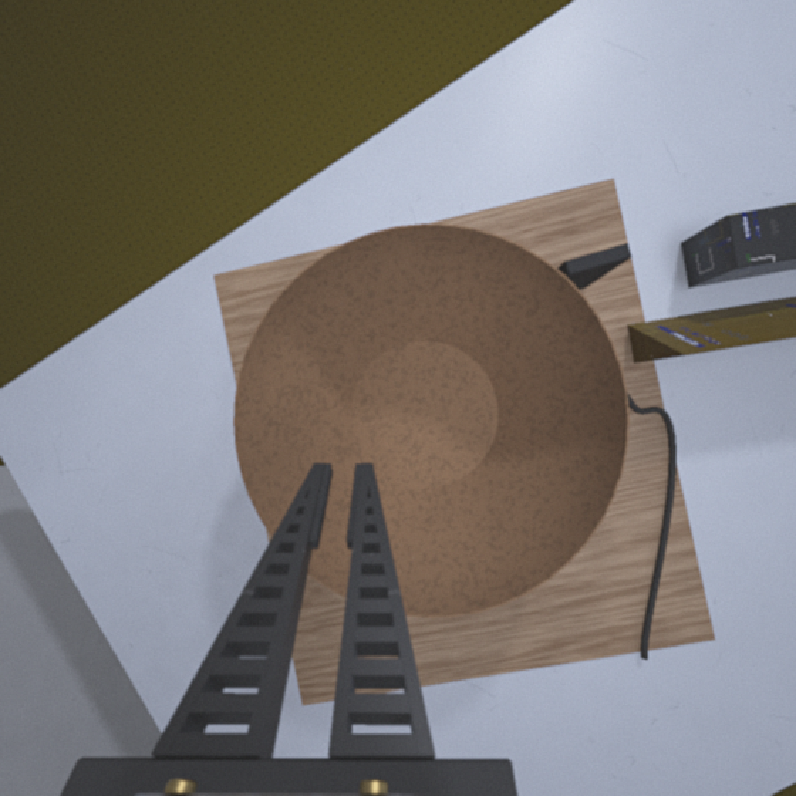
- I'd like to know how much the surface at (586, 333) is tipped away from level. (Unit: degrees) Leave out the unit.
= 68
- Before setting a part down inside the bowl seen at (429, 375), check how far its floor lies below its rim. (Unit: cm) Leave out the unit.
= 8.2
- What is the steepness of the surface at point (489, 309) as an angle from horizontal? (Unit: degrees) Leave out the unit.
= 54
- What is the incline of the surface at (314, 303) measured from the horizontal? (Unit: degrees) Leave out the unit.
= 61
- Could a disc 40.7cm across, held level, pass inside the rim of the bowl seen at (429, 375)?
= no
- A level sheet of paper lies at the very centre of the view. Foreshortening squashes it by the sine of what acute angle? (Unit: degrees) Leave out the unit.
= 86
